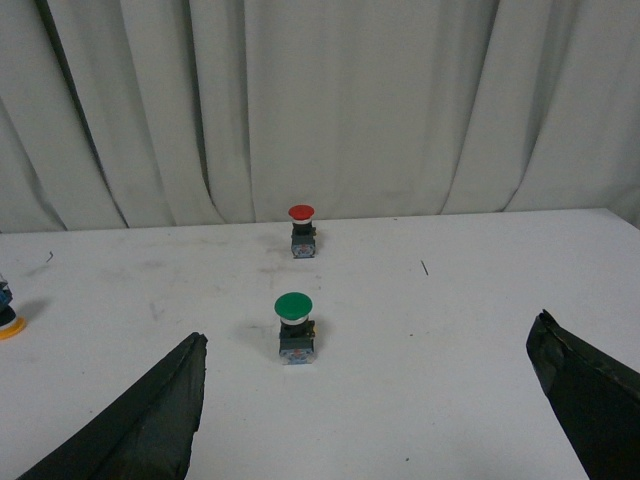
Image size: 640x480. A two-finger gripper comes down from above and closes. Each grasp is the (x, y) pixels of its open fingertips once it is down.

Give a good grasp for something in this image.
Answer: [[266, 328], [323, 323]]

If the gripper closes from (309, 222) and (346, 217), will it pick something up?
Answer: No

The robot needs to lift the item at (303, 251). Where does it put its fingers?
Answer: [[282, 229], [321, 227]]

